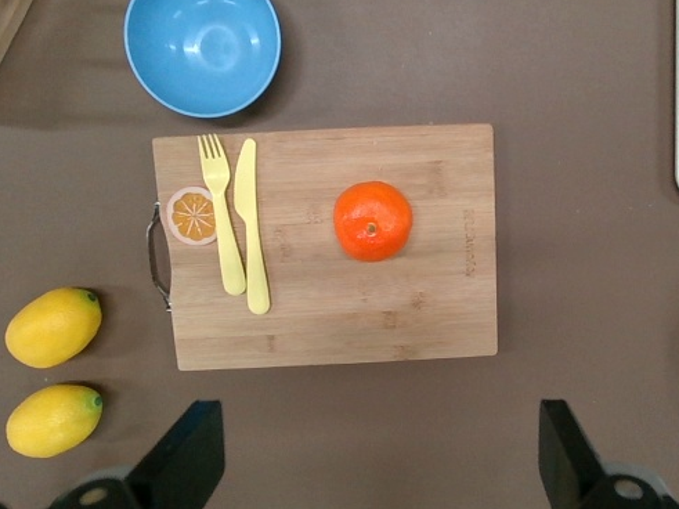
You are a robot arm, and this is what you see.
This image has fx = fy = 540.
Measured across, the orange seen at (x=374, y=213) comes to 7.2 cm.
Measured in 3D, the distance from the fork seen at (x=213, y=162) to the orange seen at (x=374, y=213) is 16.9 cm.
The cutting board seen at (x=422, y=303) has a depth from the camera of 54.6 cm.
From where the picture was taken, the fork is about 51.5 cm away.
